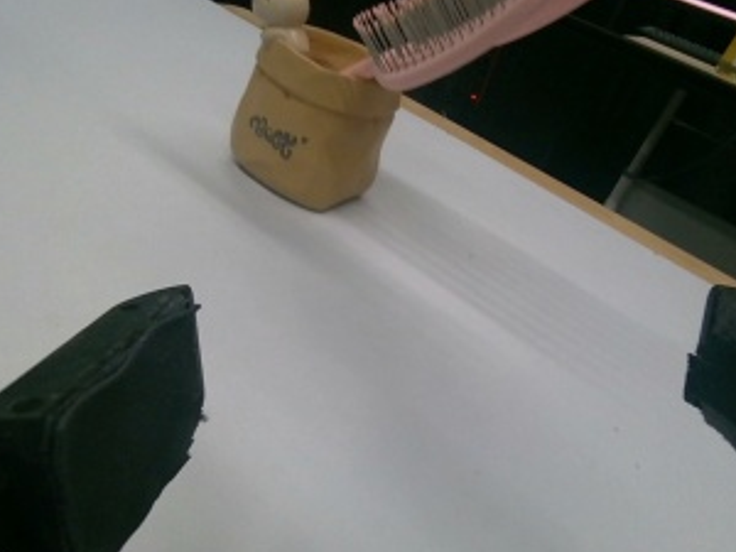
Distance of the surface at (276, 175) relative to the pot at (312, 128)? 4 centimeters.
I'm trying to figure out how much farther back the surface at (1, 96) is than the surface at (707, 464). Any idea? 8 centimeters.
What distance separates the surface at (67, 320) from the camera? 19 centimeters.
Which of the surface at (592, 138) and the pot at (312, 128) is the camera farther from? The surface at (592, 138).
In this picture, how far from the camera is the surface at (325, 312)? 23 centimeters.
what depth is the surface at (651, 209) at 154 centimeters.
